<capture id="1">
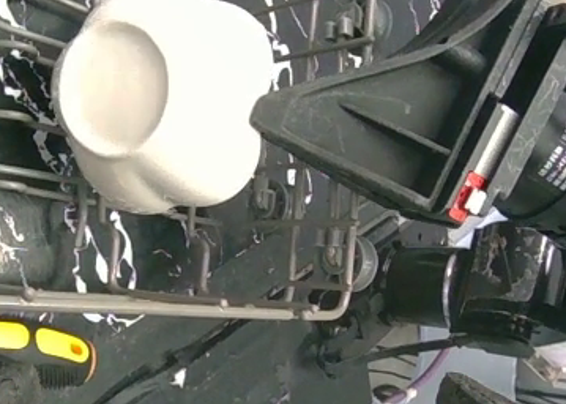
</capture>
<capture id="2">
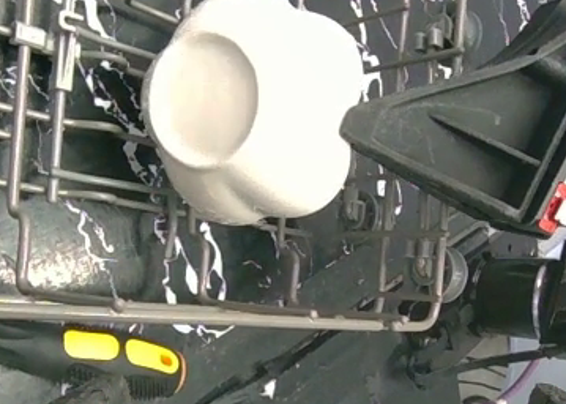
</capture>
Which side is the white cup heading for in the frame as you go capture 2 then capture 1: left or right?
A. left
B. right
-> A. left
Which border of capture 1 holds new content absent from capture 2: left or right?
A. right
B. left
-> A. right
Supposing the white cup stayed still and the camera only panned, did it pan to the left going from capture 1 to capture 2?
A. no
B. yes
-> B. yes
